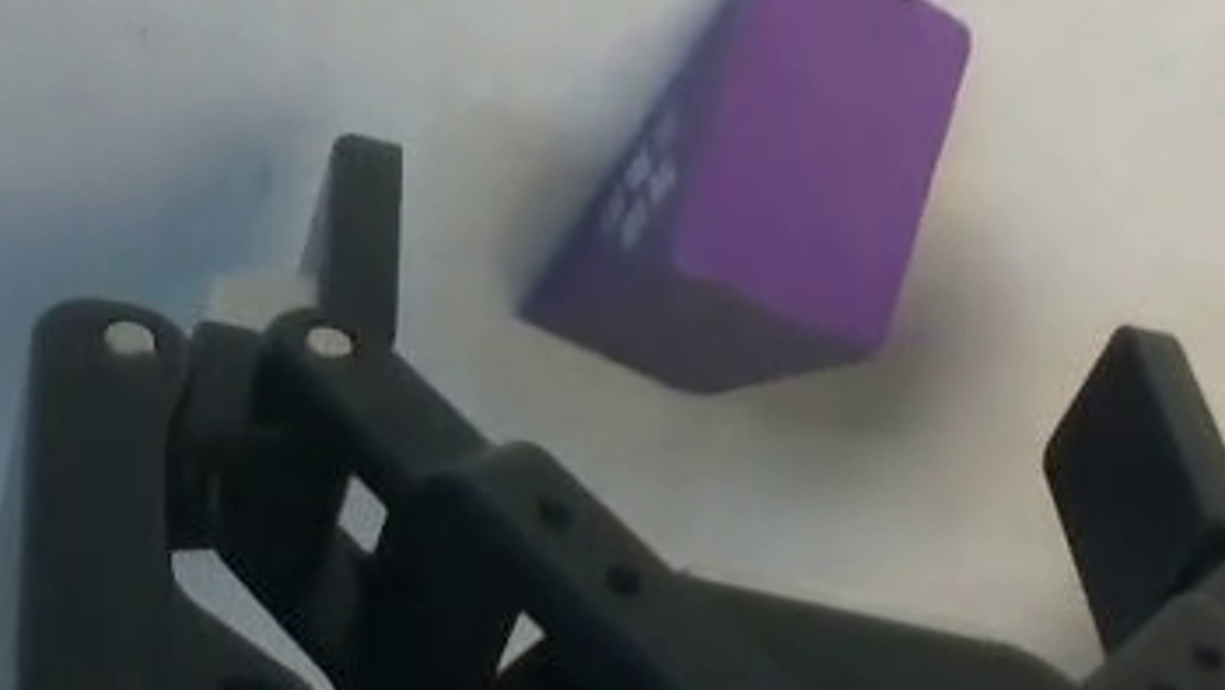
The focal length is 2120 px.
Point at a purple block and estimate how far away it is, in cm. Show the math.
Position in the image: (740, 253)
Edge pixels: (648, 119), (908, 255)
Apparent size = √((908 − 648)² + (255 − 119)²) = 293 px
Actual size ≈ 3.4 cm
Depth = focal length × actual size / apparent size = 2120 × 3.4 / 293 = 24.6 cm
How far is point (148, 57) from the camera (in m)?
0.250
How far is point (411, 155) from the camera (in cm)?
25.9
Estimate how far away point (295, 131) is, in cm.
25.6
